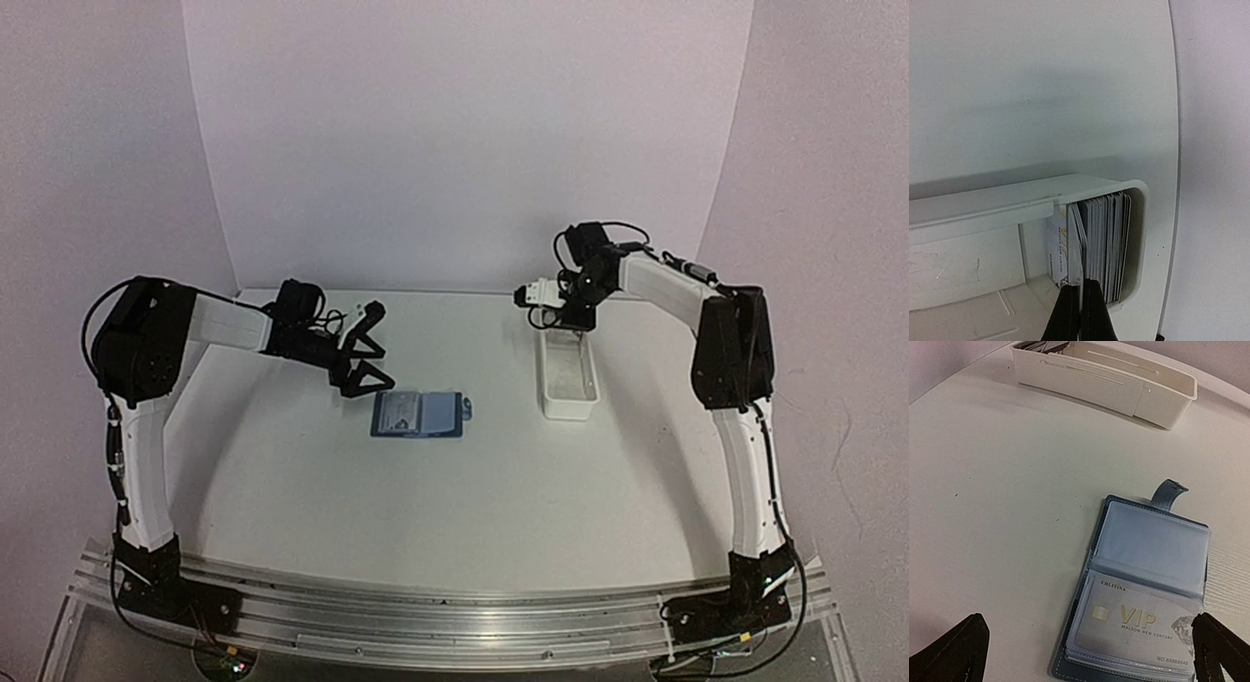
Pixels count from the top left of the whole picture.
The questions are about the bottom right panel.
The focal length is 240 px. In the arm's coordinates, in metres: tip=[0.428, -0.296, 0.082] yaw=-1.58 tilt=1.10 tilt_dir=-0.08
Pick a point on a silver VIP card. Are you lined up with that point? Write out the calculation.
Silver VIP card: pixel (1138, 618)
Where the gripper would land if lowered straight down: (1076, 645)
Gap right in the image ≈ 0.045 m
Gap up in the image ≈ 0.018 m
Image right, in the arm's axes = (cos(yaw), sin(yaw)) = (cos(-1.58), sin(-1.58)) = (-0.009, -1.000)
Image up, in the arm's axes = (-sin(yaw), cos(yaw)) = (1.000, -0.009)
Move = gap right × image right + gap up × image up = 0.045 × (-0.009, -1.000) + 0.018 × (1.000, -0.009) = (0.018, -0.045) m
New position = tip + move = (0.428, -0.296) + (0.018, -0.045) = (0.446, -0.341) m
Length of the move = √(0.018² + (-0.045)²) = 0.048 m
Lined up (within 0.02 m)? 0.048 ≥ 0.02, so no
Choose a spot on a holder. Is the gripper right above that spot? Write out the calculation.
Holder: pixel (1148, 555)
Where the gripper would land if lowered straight down: (1076, 645)
Gap right in the image ≈ 0.058 m
Gap up in the image ≈ 0.072 m
Image right, in the arm's axes = (cos(yaw), sin(yaw)) = (cos(-1.58), sin(-1.58)) = (-0.009, -1.000)
Image up, in the arm's axes = (-sin(yaw), cos(yaw)) = (1.000, -0.009)
Move = gap right × image right + gap up × image up = 0.058 × (-0.009, -1.000) + 0.072 × (1.000, -0.009) = (0.071, -0.059) m
New position = tip + move = (0.428, -0.296) + (0.071, -0.059) = (0.499, -0.355) m
Length of the move = √(0.071² + (-0.059)²) = 0.092 m
Lined up (within 0.02 m)? 0.092 ≥ 0.02, so no
